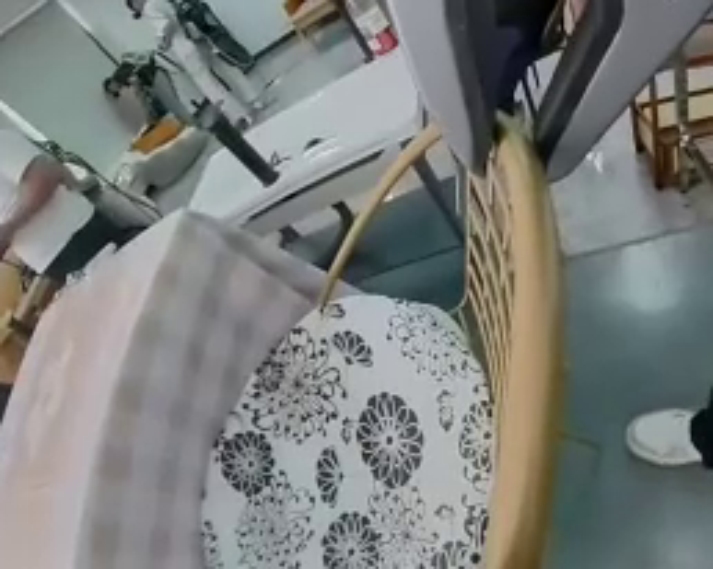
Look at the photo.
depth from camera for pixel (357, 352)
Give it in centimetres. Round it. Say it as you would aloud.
forty-nine centimetres

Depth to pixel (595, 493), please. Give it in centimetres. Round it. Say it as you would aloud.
sixty-three centimetres

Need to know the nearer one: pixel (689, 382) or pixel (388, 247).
pixel (689, 382)

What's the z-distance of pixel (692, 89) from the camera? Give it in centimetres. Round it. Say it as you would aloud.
one hundred nine centimetres

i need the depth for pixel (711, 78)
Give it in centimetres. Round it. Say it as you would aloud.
one hundred nine centimetres

